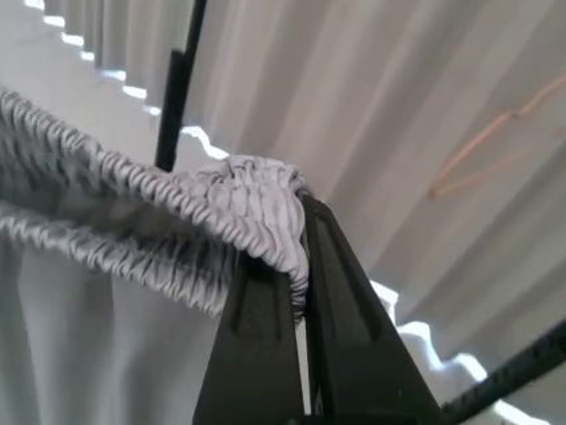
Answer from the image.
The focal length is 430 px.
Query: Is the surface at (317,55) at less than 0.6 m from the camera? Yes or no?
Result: no
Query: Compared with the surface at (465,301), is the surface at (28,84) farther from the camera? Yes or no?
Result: yes
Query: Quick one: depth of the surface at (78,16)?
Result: 1.96 m
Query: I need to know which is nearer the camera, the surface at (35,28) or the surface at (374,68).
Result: the surface at (374,68)
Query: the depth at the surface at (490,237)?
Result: 1.19 m
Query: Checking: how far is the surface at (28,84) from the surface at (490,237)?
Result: 1.80 m
